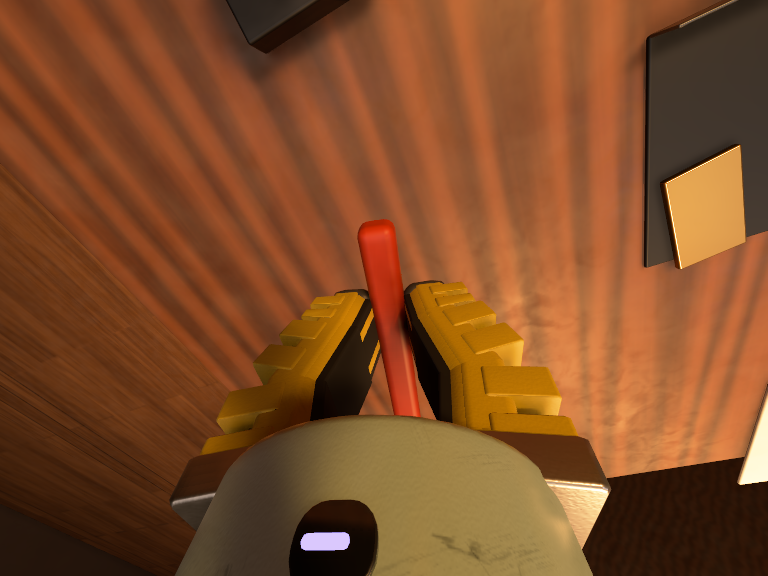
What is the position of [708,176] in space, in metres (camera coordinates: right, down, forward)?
(0.247, -0.085, 0.212)

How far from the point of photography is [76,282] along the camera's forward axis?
116.3 cm

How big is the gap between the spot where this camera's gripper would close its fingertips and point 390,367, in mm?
22

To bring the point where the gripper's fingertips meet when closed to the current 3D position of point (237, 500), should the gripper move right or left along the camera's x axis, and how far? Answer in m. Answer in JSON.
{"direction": "left", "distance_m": 0.024}

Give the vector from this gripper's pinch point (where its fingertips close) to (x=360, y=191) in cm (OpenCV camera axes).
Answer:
(-2.3, -10.0, 12.1)

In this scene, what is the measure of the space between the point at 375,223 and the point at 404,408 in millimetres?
95

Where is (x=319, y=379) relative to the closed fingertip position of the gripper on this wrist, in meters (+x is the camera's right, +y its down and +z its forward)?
(-0.022, 0.008, -0.038)

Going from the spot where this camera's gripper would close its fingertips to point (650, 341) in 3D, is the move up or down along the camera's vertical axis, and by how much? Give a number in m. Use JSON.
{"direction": "down", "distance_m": 0.041}

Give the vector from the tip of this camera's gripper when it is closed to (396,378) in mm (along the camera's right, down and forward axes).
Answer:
(3, 25, 14)

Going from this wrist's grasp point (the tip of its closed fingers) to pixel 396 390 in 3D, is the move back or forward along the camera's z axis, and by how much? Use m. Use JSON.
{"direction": "forward", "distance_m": 0.018}

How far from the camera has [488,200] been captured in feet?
0.78

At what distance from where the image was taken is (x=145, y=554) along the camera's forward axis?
8.893ft

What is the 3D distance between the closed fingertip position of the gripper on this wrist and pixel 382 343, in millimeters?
9

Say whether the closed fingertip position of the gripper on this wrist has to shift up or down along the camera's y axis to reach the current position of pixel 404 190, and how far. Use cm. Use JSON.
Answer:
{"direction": "up", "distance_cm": 10.0}

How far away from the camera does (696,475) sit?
1.10 m

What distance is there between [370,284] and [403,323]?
0.075ft

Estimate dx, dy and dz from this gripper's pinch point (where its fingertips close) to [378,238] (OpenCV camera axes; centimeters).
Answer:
(-0.5, -3.5, -1.9)

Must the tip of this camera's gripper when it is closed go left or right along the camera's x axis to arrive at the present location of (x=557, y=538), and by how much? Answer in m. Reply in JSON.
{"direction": "right", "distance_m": 0.020}

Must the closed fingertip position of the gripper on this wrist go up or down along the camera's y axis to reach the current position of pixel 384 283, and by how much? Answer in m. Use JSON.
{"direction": "up", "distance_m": 0.020}
